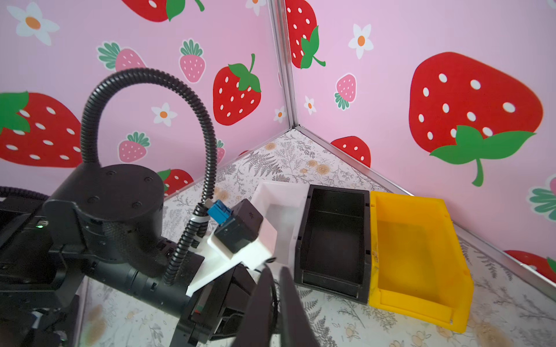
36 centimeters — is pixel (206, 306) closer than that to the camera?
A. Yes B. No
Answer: A
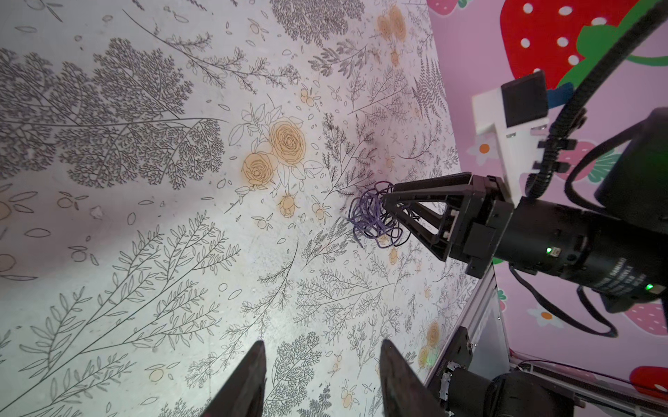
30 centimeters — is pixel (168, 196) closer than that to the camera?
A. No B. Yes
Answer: B
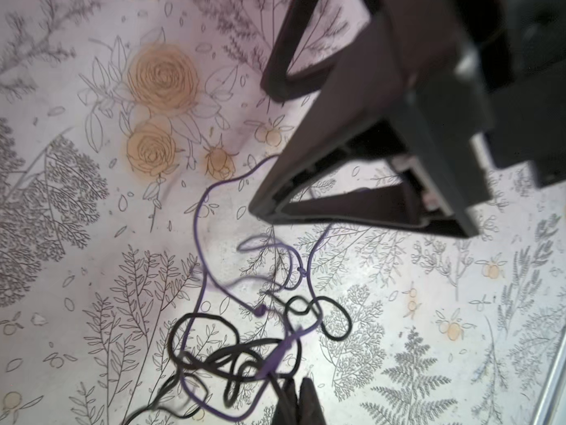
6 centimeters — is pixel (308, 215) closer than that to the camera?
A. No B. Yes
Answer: A
